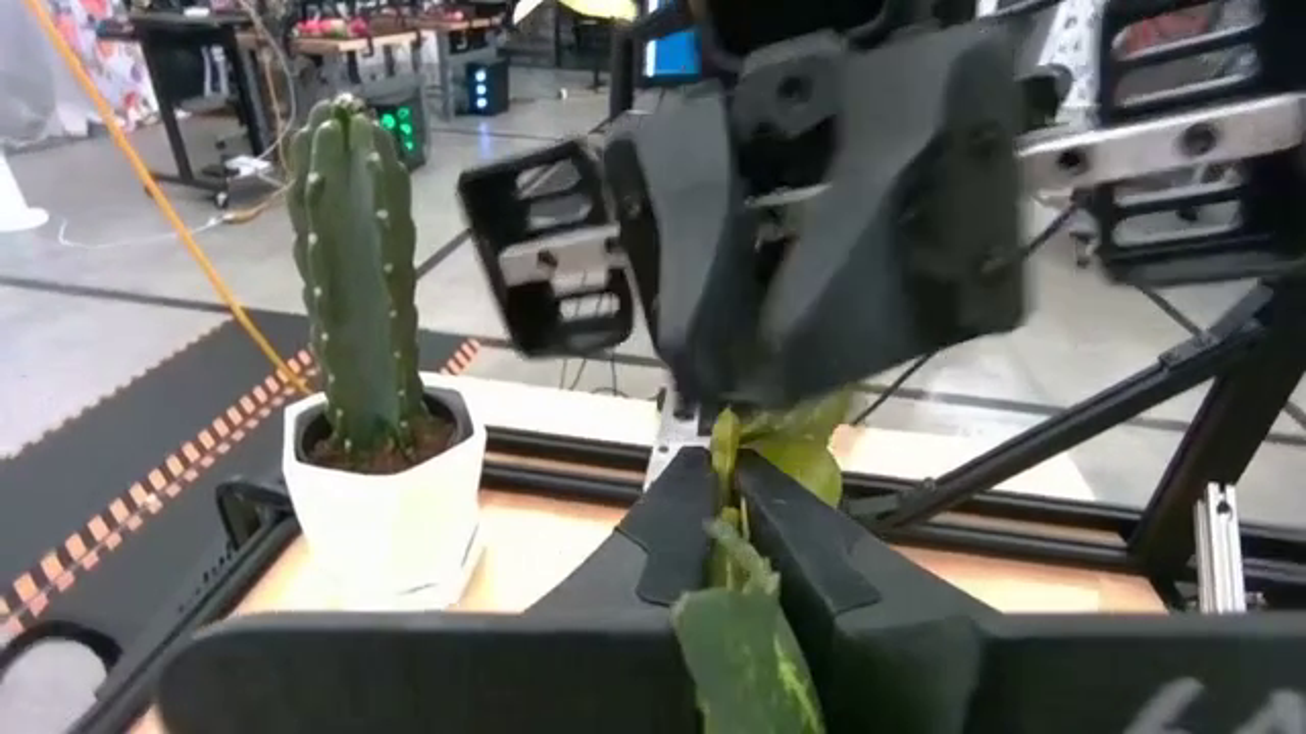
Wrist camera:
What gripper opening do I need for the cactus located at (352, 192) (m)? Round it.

About 0.06 metres.

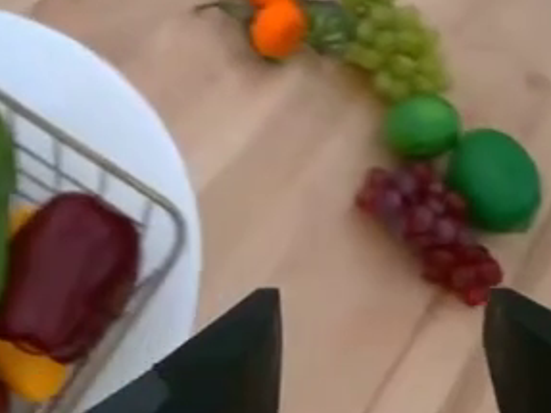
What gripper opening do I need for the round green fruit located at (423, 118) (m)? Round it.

About 0.06 metres.

